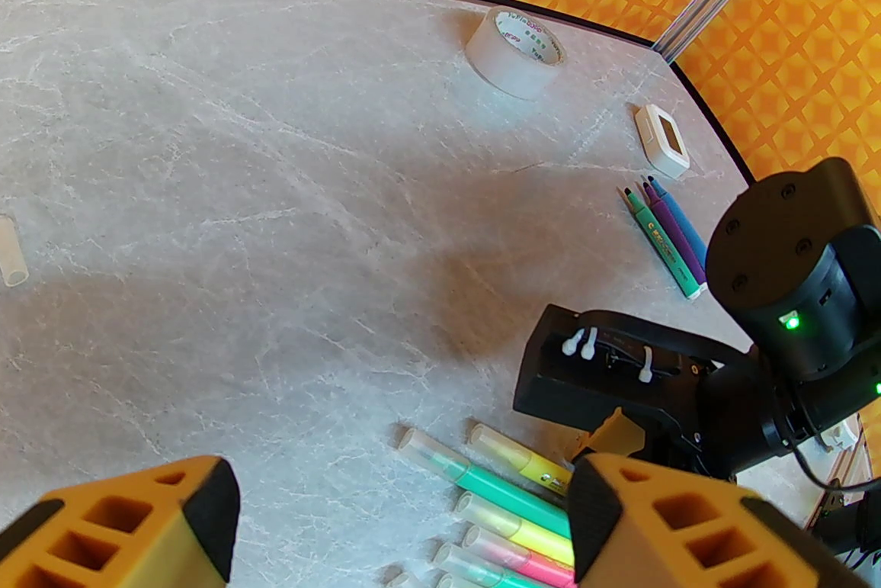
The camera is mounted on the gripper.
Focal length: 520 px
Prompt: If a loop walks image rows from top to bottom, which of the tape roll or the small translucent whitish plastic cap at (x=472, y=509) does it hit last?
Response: the small translucent whitish plastic cap

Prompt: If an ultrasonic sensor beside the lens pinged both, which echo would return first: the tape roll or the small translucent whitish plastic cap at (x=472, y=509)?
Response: the small translucent whitish plastic cap

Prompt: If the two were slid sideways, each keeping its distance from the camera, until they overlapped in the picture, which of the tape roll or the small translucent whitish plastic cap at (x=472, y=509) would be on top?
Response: the small translucent whitish plastic cap

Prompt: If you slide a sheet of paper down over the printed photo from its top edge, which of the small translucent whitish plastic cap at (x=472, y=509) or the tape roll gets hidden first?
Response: the tape roll

